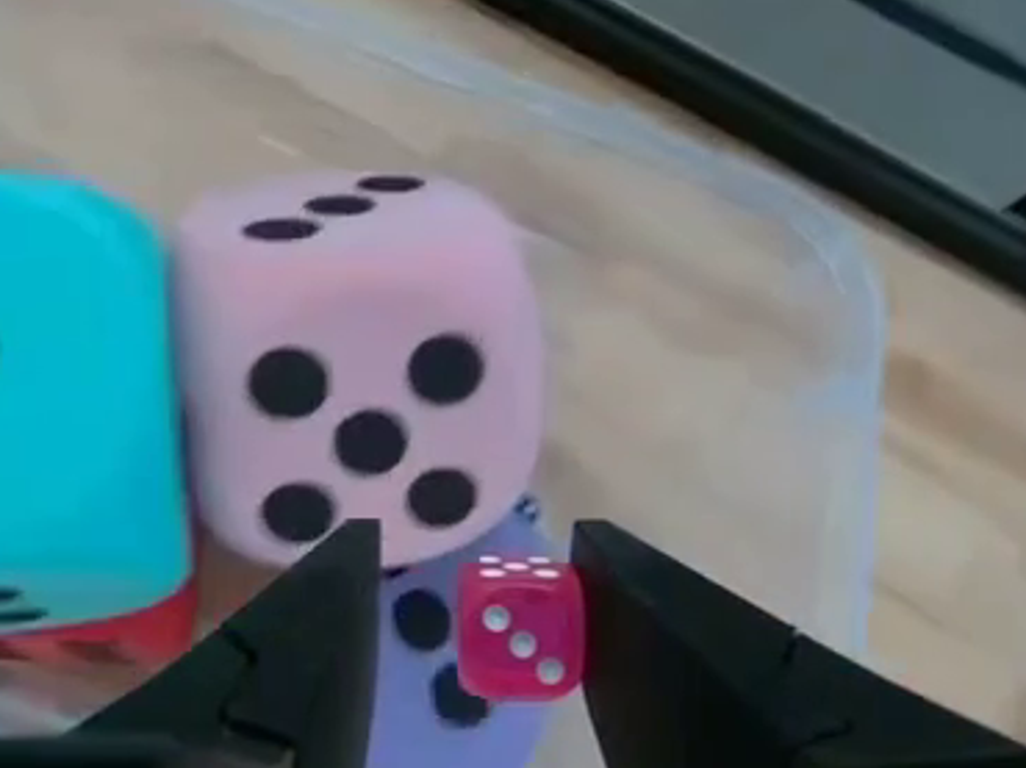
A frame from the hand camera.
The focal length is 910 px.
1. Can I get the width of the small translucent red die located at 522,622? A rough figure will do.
About 13 mm
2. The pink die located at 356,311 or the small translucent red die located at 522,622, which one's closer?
The small translucent red die
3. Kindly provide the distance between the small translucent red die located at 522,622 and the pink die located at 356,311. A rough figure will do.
About 98 mm
